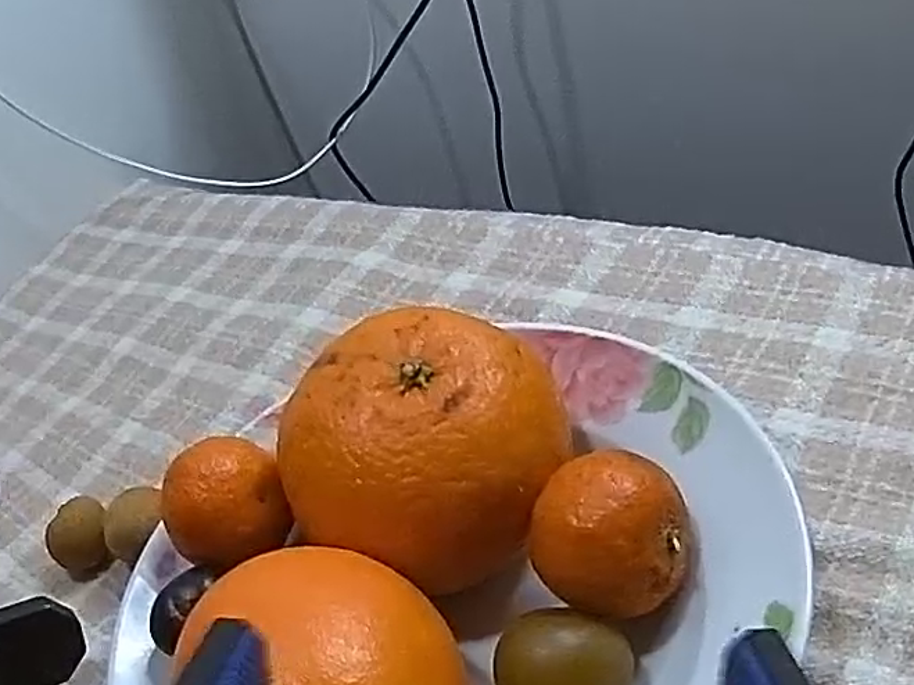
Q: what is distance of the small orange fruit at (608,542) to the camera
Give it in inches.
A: Approximately 7.2 inches
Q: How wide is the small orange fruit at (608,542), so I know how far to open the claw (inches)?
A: Approximately 1.4 inches
